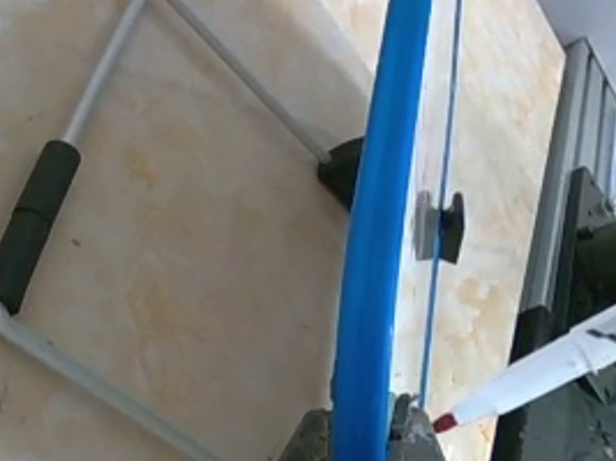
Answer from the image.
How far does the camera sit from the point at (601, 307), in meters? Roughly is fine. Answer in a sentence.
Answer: Relative to the camera, the point at (601, 307) sits at a depth of 0.56 m.
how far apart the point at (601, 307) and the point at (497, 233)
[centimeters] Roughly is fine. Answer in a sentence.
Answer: Between the point at (601, 307) and the point at (497, 233), the distance is 11 cm.
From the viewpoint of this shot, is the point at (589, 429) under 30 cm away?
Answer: nope
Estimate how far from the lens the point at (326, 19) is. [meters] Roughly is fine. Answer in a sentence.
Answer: Along the camera's viewing axis, the point at (326, 19) is 0.43 m out.
